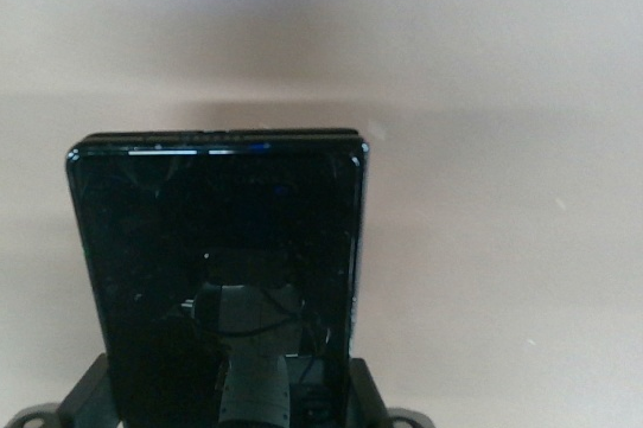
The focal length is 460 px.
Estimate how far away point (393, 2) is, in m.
0.17
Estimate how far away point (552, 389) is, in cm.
25.5
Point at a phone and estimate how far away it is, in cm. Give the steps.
Location: (222, 235)
Edge pixels: (97, 309), (354, 309)
Span in pixels = 354 - 97 = 257 px
True span ≈ 7.0 cm
Distance = focal length * true span / span in pixels = 460 * 7.0 / 257 = 12.5 cm
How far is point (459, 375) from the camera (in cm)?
25.2
